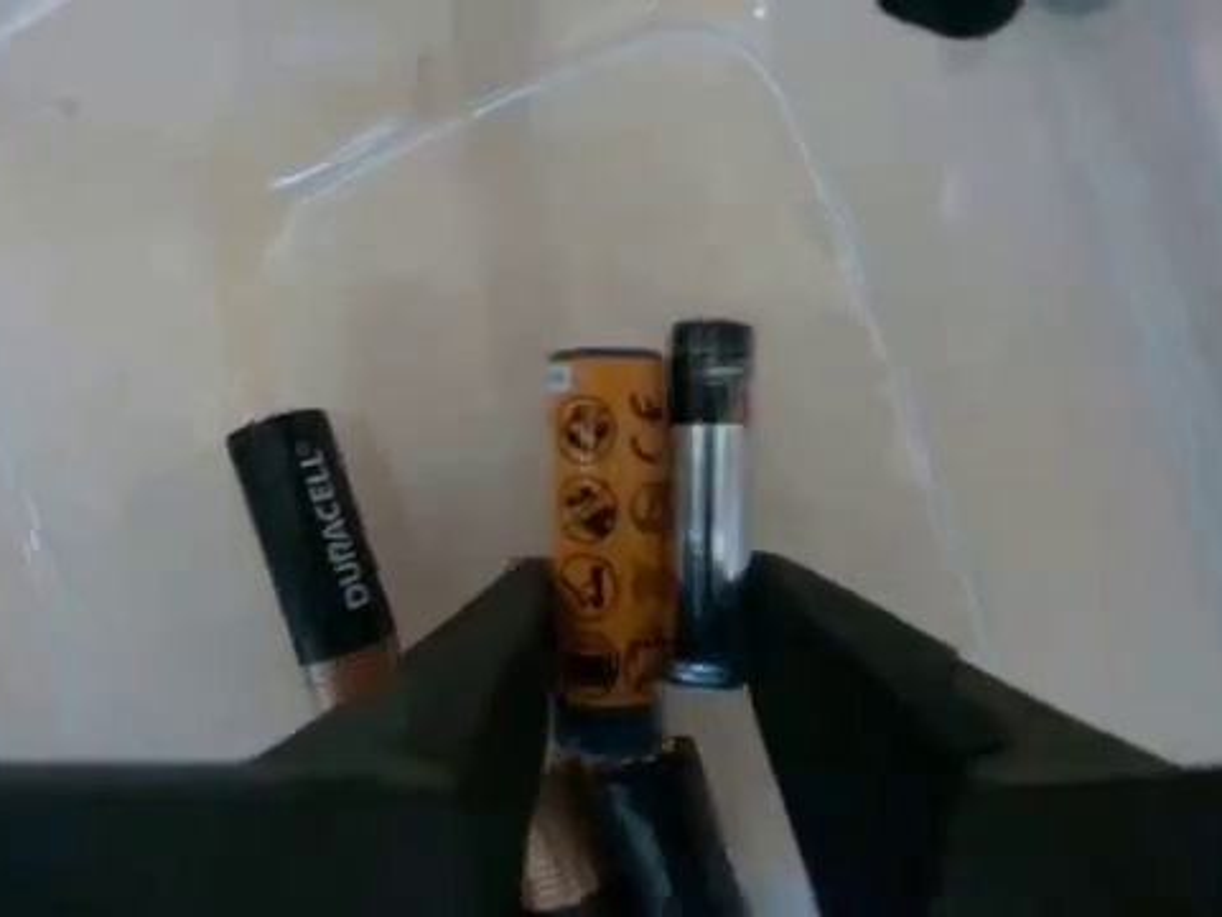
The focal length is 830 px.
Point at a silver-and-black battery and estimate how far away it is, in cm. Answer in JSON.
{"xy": [709, 497], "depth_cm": 9.8}
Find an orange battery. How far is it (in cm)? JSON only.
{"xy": [602, 551], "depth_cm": 9.6}
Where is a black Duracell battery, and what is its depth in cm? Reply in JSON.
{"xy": [319, 554], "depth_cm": 10.9}
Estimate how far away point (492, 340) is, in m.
0.132
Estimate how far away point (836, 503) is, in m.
0.130
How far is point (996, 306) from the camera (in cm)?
13.4
